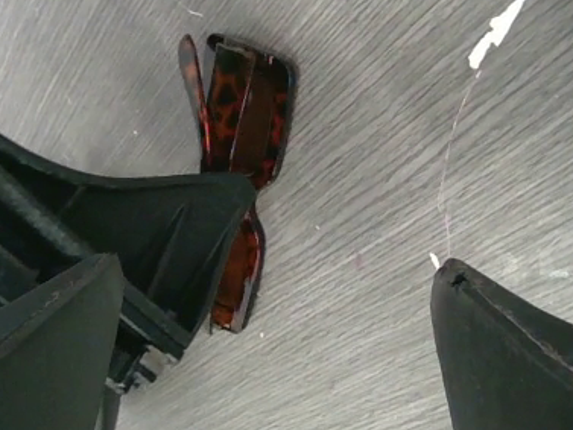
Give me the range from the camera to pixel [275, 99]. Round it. roughly 0.26 meters
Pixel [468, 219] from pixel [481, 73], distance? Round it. roughly 0.05 meters
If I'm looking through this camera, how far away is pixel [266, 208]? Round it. roughly 0.30 meters
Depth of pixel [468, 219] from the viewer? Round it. roughly 0.24 meters
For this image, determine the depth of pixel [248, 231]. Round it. roughly 0.30 meters
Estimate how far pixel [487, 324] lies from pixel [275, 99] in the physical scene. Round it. roughly 0.17 meters
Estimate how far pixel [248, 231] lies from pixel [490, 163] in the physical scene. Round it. roughly 0.12 meters
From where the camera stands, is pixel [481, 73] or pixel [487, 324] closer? pixel [487, 324]
